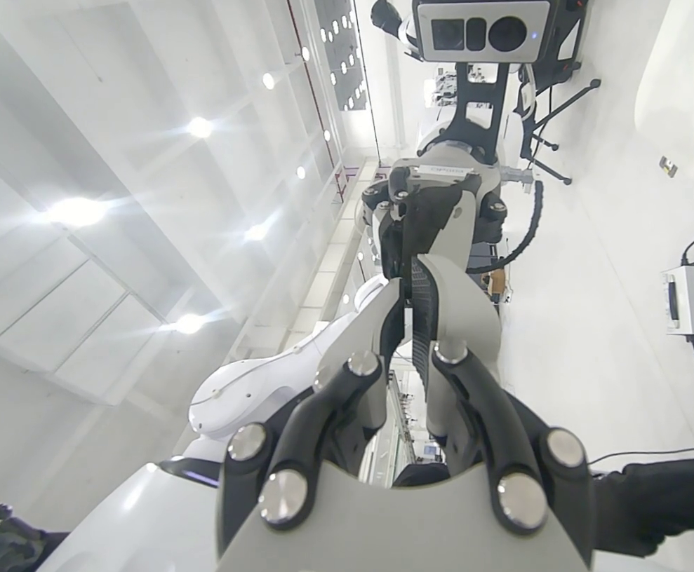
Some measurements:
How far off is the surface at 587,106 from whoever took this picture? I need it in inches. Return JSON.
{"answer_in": 69.7}
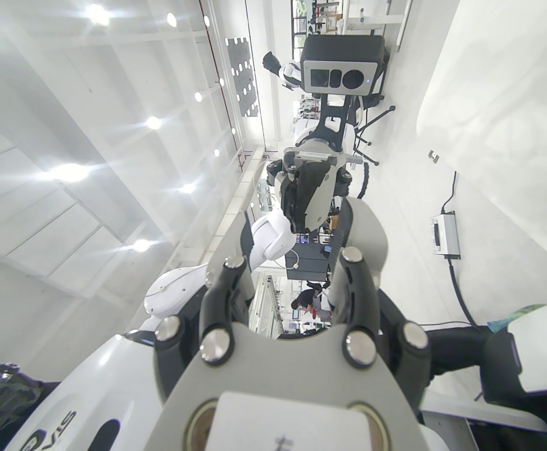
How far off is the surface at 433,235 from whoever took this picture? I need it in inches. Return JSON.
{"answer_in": 48.8}
